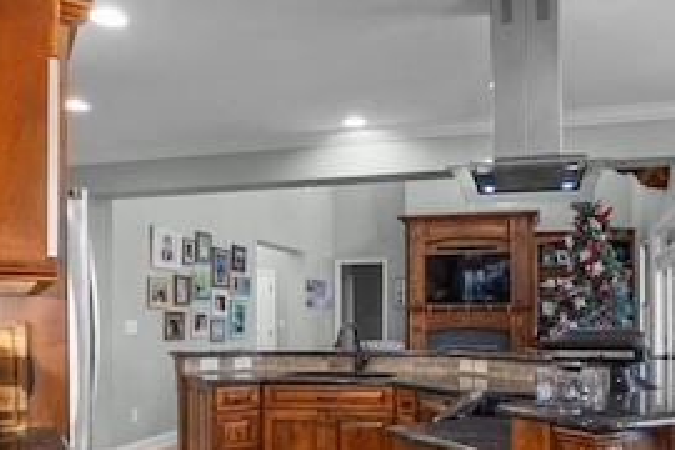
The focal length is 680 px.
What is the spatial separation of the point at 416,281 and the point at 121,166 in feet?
11.6

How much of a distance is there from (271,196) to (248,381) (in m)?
4.19

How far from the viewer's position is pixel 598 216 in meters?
6.71

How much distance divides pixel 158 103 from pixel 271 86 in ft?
2.55

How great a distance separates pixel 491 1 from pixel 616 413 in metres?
1.84

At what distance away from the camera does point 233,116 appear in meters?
4.51

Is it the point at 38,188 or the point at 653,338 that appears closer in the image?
the point at 38,188

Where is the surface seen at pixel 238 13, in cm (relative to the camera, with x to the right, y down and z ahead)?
(-40, -87, 305)

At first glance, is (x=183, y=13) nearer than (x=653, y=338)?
Yes

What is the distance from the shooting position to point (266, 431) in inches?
163

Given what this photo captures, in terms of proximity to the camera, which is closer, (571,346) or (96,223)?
(571,346)

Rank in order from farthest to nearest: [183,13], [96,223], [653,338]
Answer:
1. [653,338]
2. [96,223]
3. [183,13]

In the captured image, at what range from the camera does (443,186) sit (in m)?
8.00

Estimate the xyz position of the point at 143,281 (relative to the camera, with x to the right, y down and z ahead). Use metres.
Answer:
(-1.67, 0.53, 6.05)

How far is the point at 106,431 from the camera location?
5493 millimetres

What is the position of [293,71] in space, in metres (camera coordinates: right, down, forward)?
(-0.21, -0.77, 3.70)

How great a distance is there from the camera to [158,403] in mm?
6190

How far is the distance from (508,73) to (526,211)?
4810 mm

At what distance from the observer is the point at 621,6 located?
9.41 ft

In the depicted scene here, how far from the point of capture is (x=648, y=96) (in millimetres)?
3941

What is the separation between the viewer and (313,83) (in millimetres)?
3868

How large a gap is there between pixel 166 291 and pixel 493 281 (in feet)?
11.4

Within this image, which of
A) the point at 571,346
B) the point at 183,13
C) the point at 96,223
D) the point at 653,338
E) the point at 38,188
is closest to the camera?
the point at 38,188
